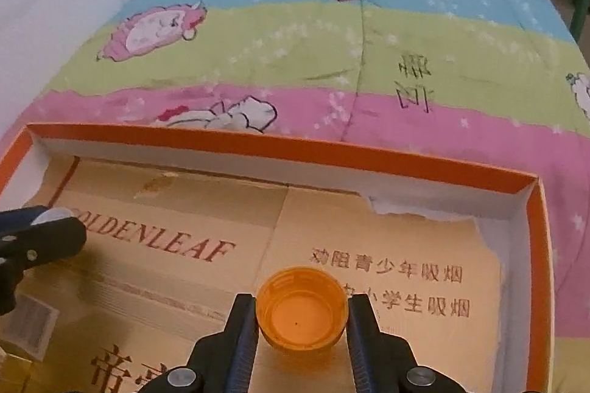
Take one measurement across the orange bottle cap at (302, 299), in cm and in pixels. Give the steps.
Physical size ≈ 2.9 cm
Edge pixels: (302, 266), (302, 353)
Size in the image = 353 − 266 = 87 px
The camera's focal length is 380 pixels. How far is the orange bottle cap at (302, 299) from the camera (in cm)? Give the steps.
Depth = focal length × physical size ÷ size in the image = 380 × 2.9 ÷ 87 = 12.7 cm
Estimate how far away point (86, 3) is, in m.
0.334
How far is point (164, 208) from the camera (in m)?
0.184
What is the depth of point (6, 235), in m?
0.124
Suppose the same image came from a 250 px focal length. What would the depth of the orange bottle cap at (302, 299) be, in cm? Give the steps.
Depth = focal length × physical size ÷ size in the image = 250 × 2.9 ÷ 87 = 8.3 cm
